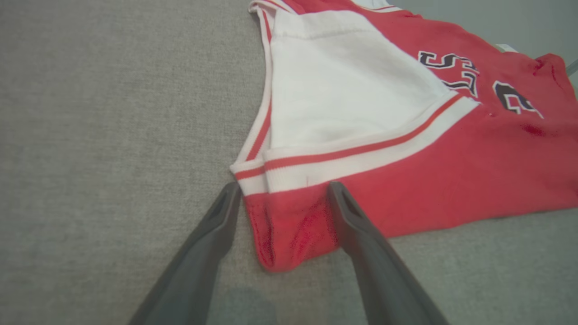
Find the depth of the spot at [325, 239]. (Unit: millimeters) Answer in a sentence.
The range from the camera to the spot at [325, 239] is 93 millimeters.
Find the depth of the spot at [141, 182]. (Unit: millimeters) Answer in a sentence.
The range from the camera to the spot at [141, 182] is 91 millimeters.
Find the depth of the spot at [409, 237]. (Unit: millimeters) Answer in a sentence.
The range from the camera to the spot at [409, 237] is 108 millimeters.
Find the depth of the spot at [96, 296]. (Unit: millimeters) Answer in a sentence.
The range from the camera to the spot at [96, 296] is 71 millimeters.
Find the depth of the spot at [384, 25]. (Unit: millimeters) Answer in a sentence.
The range from the camera to the spot at [384, 25] is 208 millimeters.
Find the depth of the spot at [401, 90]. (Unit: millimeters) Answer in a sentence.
The range from the camera to the spot at [401, 90] is 141 millimeters.
